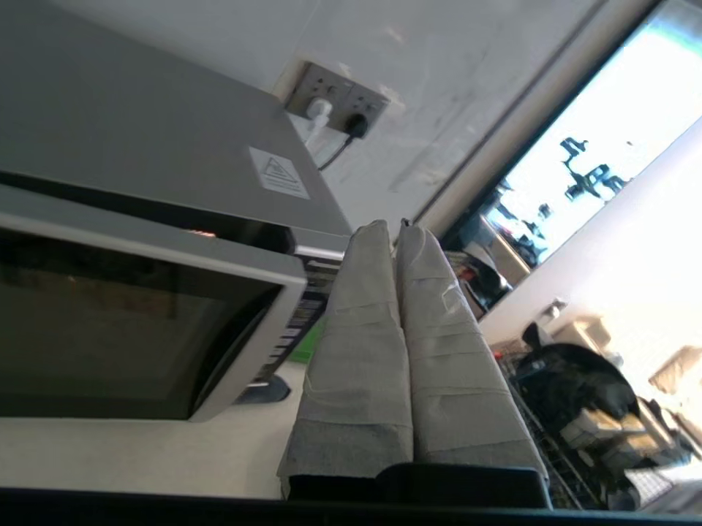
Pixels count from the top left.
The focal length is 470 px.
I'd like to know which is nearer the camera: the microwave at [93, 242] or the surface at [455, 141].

the microwave at [93, 242]

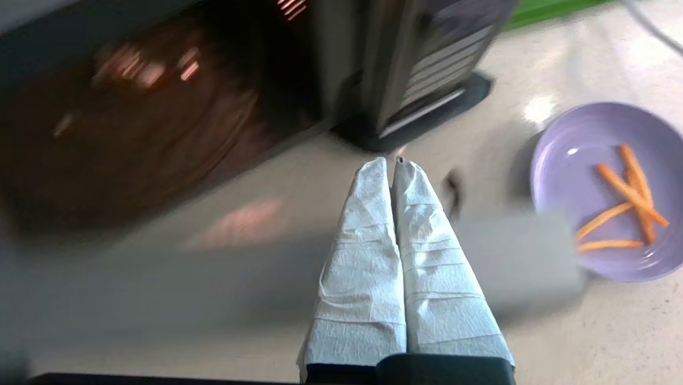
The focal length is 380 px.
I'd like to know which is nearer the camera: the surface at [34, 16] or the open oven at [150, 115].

the surface at [34, 16]

